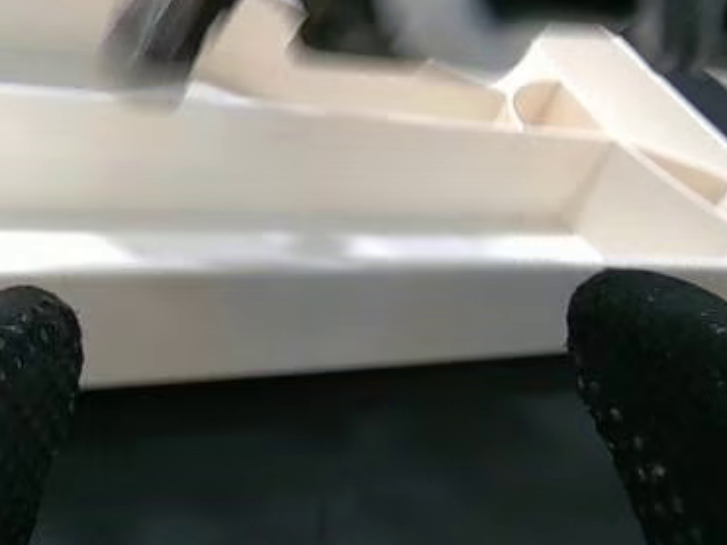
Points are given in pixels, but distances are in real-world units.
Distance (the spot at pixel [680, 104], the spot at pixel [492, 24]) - 8.8 inches
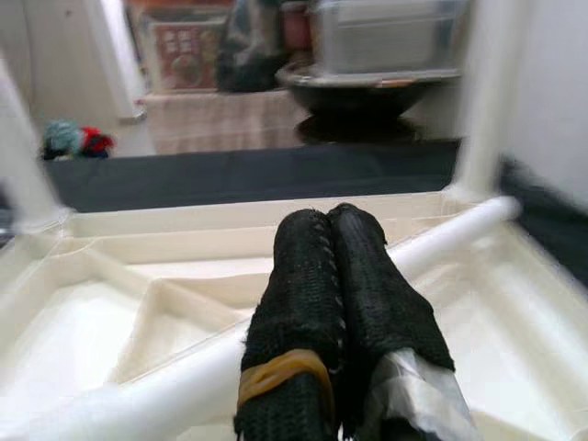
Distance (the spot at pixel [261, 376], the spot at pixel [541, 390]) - 9.4 inches
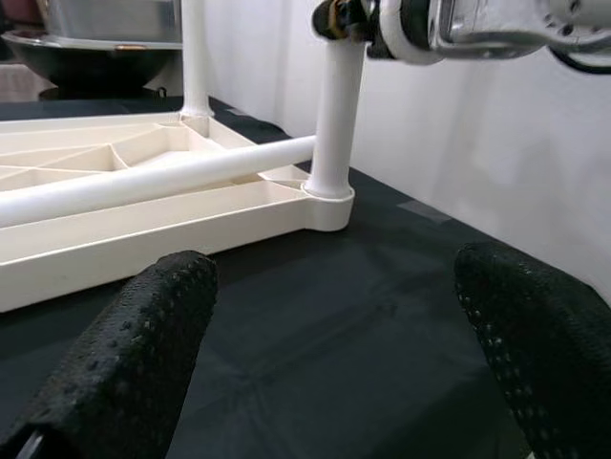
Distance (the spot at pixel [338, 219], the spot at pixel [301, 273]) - 3.4 inches
